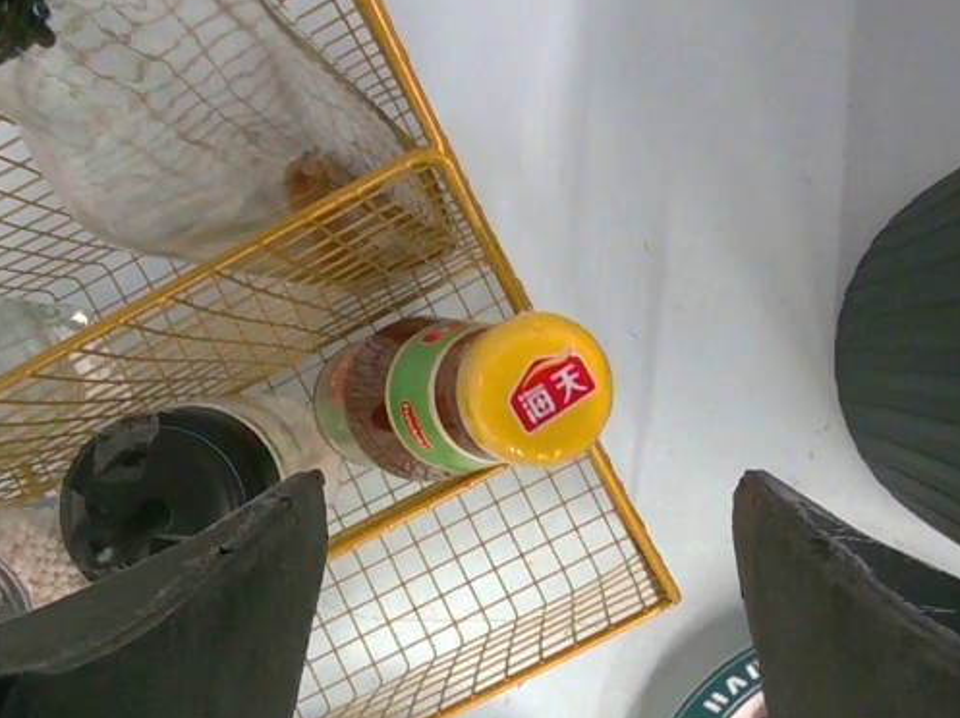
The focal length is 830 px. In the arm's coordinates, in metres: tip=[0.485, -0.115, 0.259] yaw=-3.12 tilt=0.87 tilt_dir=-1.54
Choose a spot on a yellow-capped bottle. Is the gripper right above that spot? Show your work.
Yellow-capped bottle: pixel (451, 396)
Spot straight below the gripper: (532, 476)
Offset right in the image ≈ -0.019 m
Offset up in the image ≈ 0.016 m
Image right, in the arm's axes = (cos(yaw), sin(yaw)) = (cos(-3.12), sin(-3.12)) = (-1.000, -0.022)
Image up, in the arm's axes = (-sin(yaw), cos(yaw)) = (0.022, -1.000)
Move = offset right · image right + offset up · image up = -0.019 · (-1.000, -0.022) + 0.016 · (0.022, -1.000) = (0.019, -0.016) m
Target = tip + move = (0.485, -0.115) + (0.019, -0.016) = (0.504, -0.131) m
Length of the move = √(0.019² + (-0.016)²) = 0.025 m
Lined up (within 0.02 m)? 0.025 ≥ 0.02, so no
